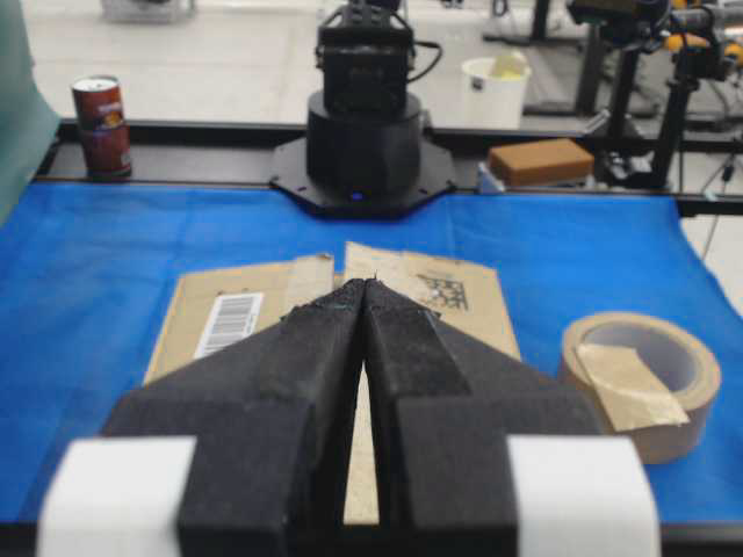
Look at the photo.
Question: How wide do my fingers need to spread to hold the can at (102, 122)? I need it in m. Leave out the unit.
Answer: 0.05

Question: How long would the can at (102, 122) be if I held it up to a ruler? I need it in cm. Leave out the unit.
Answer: 12

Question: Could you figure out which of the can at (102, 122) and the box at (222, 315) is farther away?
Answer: can

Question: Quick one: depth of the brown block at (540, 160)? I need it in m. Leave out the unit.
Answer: 0.82

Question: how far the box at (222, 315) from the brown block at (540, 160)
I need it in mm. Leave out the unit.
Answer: 505

